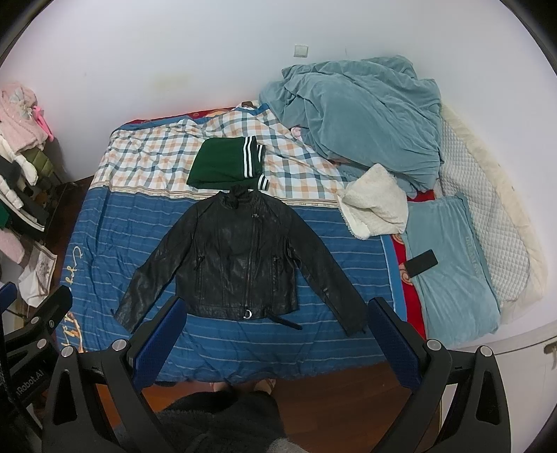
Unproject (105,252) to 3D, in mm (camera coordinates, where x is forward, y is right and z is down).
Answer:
(652, -691, 96)

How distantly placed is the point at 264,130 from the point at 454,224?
3.284 ft

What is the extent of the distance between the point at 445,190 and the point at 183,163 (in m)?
1.293

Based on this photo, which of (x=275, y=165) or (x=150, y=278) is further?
(x=275, y=165)

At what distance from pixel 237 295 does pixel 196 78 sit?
117.7 cm

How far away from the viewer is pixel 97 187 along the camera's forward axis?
2.555ft

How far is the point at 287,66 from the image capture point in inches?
39.11

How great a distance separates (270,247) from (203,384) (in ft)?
2.521

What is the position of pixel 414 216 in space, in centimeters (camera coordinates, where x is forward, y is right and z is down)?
(81.7, 59.8, -5.1)

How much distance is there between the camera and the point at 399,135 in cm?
76.5

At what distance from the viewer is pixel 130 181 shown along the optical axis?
0.829 meters

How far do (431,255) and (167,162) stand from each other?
122.8 centimetres

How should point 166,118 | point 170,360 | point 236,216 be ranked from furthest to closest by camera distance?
point 166,118, point 236,216, point 170,360

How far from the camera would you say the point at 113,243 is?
67.8 centimetres

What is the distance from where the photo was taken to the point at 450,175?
0.788 m

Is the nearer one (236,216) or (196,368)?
(196,368)

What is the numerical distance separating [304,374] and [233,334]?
0.247 m

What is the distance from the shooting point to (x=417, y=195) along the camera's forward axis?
2.970ft

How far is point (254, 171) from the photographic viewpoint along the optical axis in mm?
854

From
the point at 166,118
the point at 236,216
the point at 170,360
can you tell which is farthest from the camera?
the point at 166,118

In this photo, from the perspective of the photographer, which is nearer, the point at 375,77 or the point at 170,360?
the point at 170,360

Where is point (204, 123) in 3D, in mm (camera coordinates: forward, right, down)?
(1069, -417, -581)

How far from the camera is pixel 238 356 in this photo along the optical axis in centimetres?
53.0
